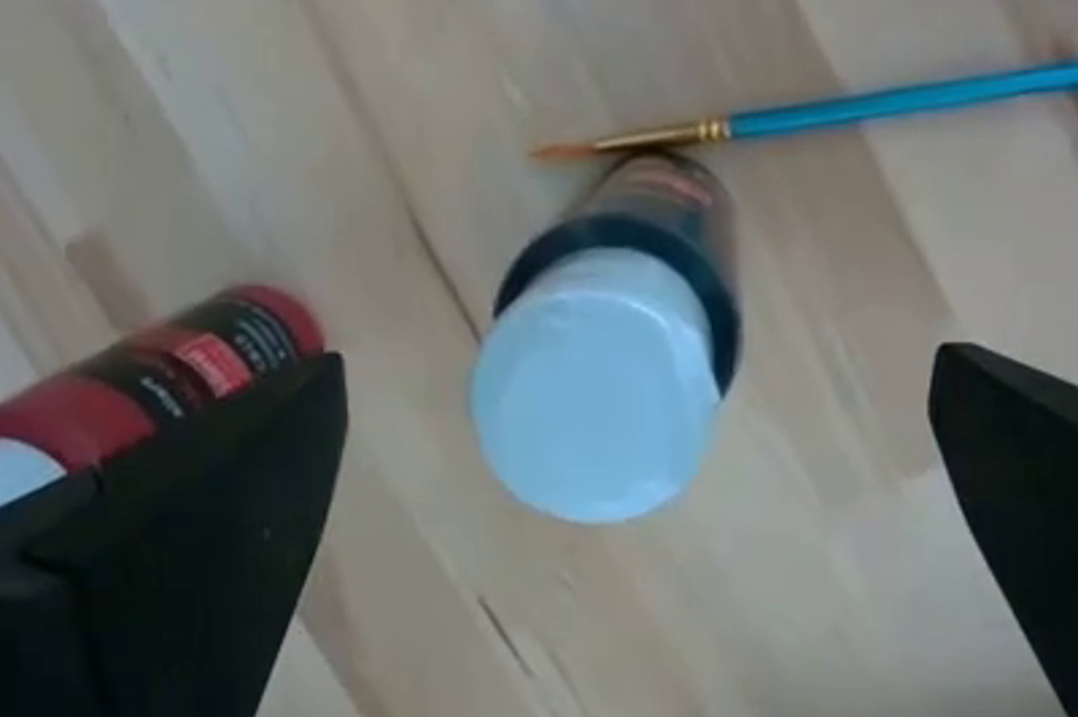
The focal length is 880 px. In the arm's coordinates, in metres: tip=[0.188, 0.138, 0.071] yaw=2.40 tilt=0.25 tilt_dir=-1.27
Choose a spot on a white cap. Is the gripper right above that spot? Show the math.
White cap: at (596, 389)
Spot straight below the gripper: (662, 392)
Offset right in the picture ≈ -0.005 m
Offset up in the picture ≈ 0.008 m
Picture right, in the arm's axes = (cos(yaw), sin(yaw)) = (cos(2.40), sin(2.40)) = (-0.737, 0.675)
Picture up, in the arm's axes = (-sin(yaw), cos(yaw)) = (-0.675, -0.737)
Move = offset right × picture right + offset up × picture up = -0.005 × (-0.737, 0.675) + 0.008 × (-0.675, -0.737) = (-0.002, -0.009) m
New position = tip + move = (0.188, 0.138) + (-0.002, -0.009) = (0.186, 0.129) m
Length of the move = √((-0.002)² + (-0.009)²) = 0.009 m
Lined up (within 0.02 m)? 0.009 < 0.02, so yes
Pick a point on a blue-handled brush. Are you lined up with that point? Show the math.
Blue-handled brush: at (933, 95)
Spot straight below the gripper: (662, 392)
Offset right in the picture ≈ 0.043 m
Offset up in the picture ≈ 0.033 m
Picture right, in the arm's axes = (cos(yaw), sin(yaw)) = (cos(2.40), sin(2.40)) = (-0.737, 0.675)
Picture up, in the arm's axes = (-sin(yaw), cos(yaw)) = (-0.675, -0.737)
Move = offset right × picture right + offset up × picture up = 0.043 × (-0.737, 0.675) + 0.033 × (-0.675, -0.737) = (-0.054, 0.005) m
New position = tip + move = (0.188, 0.138) + (-0.054, 0.005) = (0.134, 0.143) m
Length of the move = √((-0.054)² + 0.005²) = 0.054 m
Lined up (within 0.02 m)? 0.054 ≥ 0.02, so no
